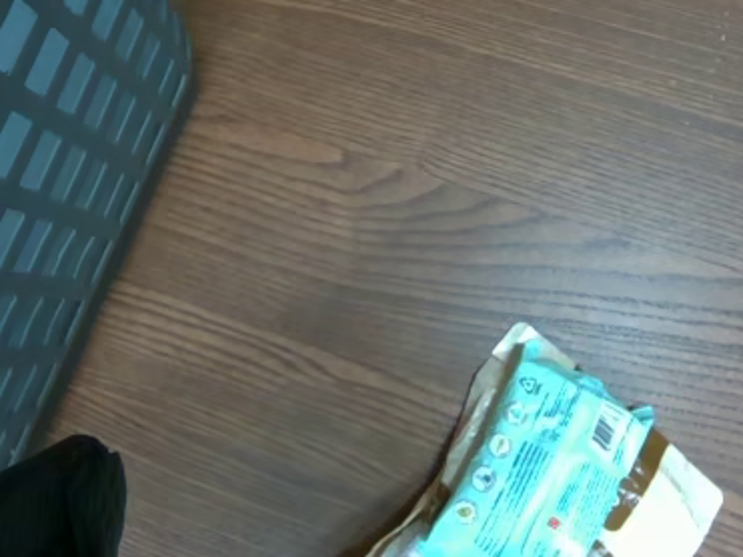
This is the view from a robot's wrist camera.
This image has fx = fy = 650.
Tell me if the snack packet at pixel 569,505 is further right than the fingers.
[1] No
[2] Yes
[2] Yes
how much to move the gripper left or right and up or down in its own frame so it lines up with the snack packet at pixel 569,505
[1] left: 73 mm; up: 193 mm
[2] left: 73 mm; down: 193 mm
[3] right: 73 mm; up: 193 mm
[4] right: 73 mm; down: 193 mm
[4] right: 73 mm; down: 193 mm
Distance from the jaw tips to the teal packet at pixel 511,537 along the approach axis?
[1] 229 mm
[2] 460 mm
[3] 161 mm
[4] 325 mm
[3] 161 mm
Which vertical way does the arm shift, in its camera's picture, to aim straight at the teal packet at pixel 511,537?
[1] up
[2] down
[2] down
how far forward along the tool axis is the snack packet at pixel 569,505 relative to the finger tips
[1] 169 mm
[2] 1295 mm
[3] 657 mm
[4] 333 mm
[1] 169 mm
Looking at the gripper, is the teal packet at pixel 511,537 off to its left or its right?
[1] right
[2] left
[1] right
